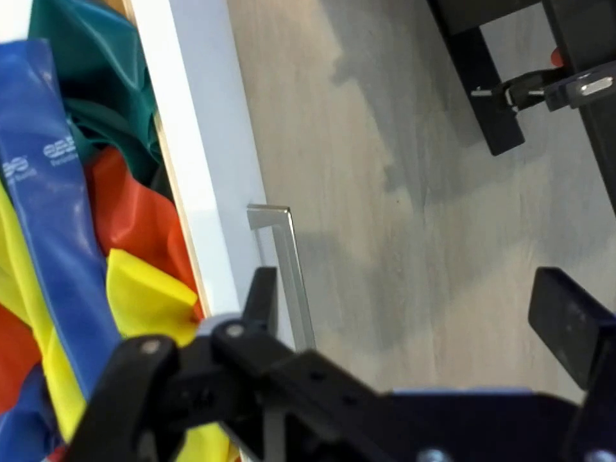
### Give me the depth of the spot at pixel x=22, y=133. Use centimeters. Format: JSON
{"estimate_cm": 29.2}

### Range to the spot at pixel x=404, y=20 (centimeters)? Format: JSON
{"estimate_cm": 99.5}

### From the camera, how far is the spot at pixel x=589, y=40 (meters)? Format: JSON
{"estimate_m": 0.324}

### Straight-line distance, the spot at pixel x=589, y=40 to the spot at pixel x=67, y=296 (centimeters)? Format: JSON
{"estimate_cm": 39.3}

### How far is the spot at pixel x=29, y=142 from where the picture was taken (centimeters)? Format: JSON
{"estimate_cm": 29.3}

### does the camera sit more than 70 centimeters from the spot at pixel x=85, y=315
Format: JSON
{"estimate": false}

